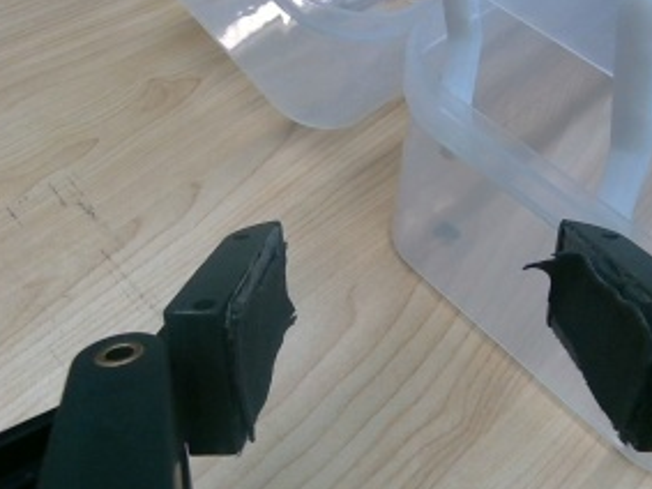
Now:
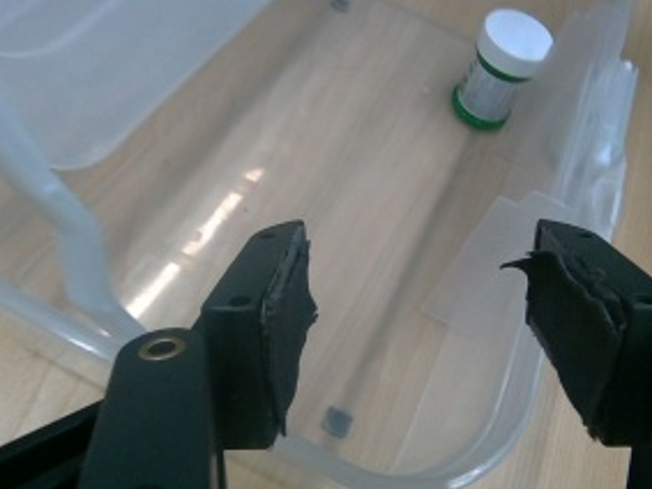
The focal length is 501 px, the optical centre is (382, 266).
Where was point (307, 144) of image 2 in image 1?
hidden
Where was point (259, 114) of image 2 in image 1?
[593, 118]
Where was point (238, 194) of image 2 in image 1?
hidden
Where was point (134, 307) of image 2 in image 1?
hidden
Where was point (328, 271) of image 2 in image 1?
hidden
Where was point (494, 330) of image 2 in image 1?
out of view
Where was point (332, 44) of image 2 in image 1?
out of view
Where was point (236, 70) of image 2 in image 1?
[575, 77]
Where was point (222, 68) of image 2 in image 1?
[563, 73]
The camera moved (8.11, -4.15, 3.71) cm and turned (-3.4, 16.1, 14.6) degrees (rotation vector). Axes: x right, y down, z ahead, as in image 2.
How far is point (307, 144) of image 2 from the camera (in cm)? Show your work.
Match in image 1: hidden, so can't triangulate
Depth ≈ 27.4 cm
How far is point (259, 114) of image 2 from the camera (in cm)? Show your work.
Match in image 1: (593, 118)
Lens distortion: small
Corrected for the turn = (593, 118) rotated by (3.4, -16.1, -14.6) degrees = (401, 66)
Parallax in x = 401 − 259 = 142 px
Pixels from centre = 401 − 382 = 19 px
Depth = (focal length × move right − pixels from centre × move ahead) ÷ parallax = (501 × 8.11 − 19 × 3.71) ÷ 142 = (4063.11 − 70.49) ÷ 142 = 3992.62 ÷ 142 = 28.1 cm
